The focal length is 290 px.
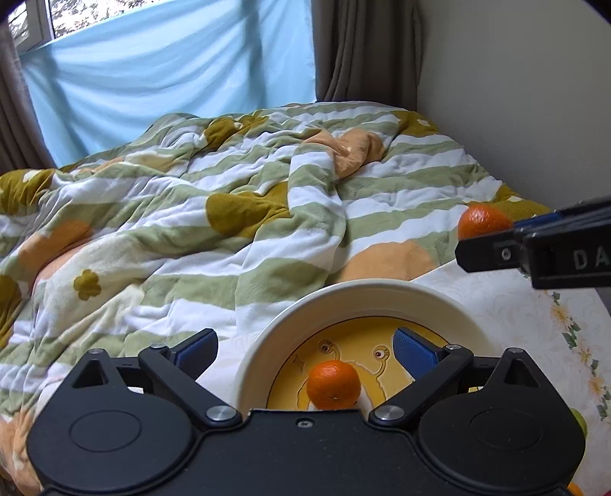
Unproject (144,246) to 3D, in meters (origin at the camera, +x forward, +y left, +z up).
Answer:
(0.505, 0.322, 0.040)

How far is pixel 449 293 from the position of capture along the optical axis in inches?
9.83

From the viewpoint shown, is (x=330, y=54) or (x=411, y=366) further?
(x=330, y=54)

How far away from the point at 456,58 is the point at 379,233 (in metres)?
0.83

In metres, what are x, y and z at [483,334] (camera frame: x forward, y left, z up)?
(0.179, -0.133, -0.051)

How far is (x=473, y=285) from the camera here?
0.25 metres

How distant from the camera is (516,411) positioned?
0.05 m

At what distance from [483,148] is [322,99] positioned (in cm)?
72.9

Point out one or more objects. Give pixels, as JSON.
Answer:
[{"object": "green fruit", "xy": [580, 421]}]

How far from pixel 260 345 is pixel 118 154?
0.98m

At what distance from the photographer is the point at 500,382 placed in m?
0.07

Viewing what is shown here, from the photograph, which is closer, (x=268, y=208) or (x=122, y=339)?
(x=122, y=339)

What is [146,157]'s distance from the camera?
0.69 m

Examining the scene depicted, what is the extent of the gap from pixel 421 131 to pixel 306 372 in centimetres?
89.0

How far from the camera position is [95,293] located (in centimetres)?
45.2

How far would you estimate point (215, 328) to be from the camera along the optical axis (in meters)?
0.40

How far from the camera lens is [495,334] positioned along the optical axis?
0.21 meters

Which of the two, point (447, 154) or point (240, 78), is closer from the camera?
point (447, 154)
